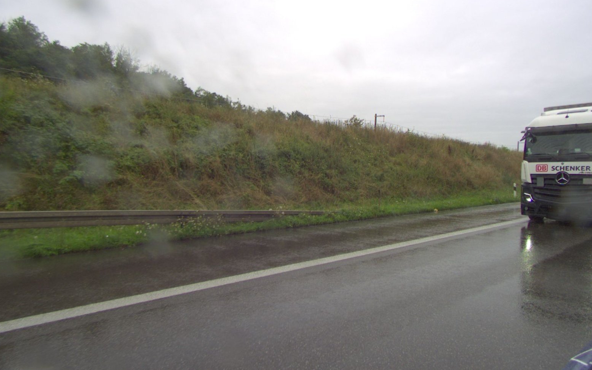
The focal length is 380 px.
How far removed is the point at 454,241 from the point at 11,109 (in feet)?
39.8

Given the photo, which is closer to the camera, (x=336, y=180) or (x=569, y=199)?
(x=569, y=199)

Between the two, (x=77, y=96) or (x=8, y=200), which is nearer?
(x=8, y=200)

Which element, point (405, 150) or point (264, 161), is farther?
point (405, 150)

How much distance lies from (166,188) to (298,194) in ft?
18.8

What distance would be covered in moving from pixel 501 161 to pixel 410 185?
1962 cm

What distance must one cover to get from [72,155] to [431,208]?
13792 millimetres

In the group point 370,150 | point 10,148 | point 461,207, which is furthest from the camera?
point 370,150

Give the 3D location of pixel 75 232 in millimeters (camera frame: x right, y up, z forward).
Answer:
(-5071, -1044, 8494)

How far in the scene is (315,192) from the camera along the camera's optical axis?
55.3 ft

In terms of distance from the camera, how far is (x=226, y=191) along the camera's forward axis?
559 inches

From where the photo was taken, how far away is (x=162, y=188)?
1259cm

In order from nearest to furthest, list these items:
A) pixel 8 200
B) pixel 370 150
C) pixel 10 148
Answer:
1. pixel 8 200
2. pixel 10 148
3. pixel 370 150

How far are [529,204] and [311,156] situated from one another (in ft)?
30.6

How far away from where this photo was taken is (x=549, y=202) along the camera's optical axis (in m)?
12.2

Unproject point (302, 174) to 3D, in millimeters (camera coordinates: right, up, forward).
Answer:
(258, 461, 17307)

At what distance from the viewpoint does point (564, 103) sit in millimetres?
14339

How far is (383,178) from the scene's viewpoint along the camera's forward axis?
21.6m

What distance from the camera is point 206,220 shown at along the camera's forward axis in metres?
9.46

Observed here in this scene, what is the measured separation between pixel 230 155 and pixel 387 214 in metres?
6.49

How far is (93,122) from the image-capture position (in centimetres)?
1380

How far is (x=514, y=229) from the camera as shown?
1059 centimetres

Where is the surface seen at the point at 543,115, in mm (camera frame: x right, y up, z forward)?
(8224, 2222, 12830)
